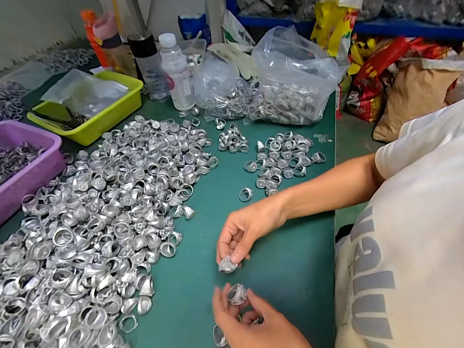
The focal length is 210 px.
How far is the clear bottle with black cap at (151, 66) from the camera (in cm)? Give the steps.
Opposite edges: (138, 32), (162, 100)
Actual size ≈ 21.7 cm
Apparent size = sqrt((162 - 138)^2 + (100 - 32)^2) = 72 px
Depth = focal length * actual size / apparent size = 210 * 21.7 / 72 = 63.3 cm
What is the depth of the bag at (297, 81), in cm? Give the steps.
Opposite edges: (254, 65), (347, 65)
Actual size ≈ 23.7 cm
Apparent size = 347 - 254 = 93 px
Depth = focal length * actual size / apparent size = 210 * 23.7 / 93 = 53.5 cm
